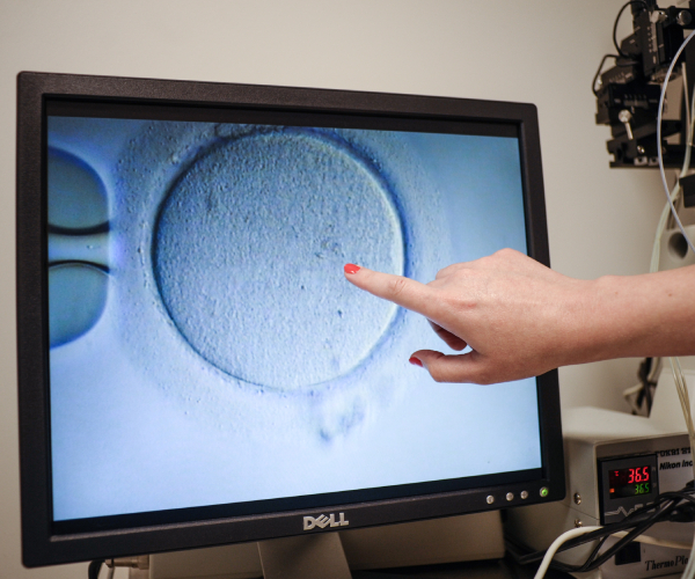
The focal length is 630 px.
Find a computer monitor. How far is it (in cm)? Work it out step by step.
Location: (258, 314)
Opposite edges: (17, 328), (546, 263)
Size in the image = √((546 - 17)² + (328 - 263)²) = 533 px
True size ≈ 40.0 cm
Depth = focal length × true size / size in the image = 630 × 40.0 / 533 = 47.3 cm
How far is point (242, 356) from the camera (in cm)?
47.0
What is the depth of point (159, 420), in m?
0.452
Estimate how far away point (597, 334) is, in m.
0.408
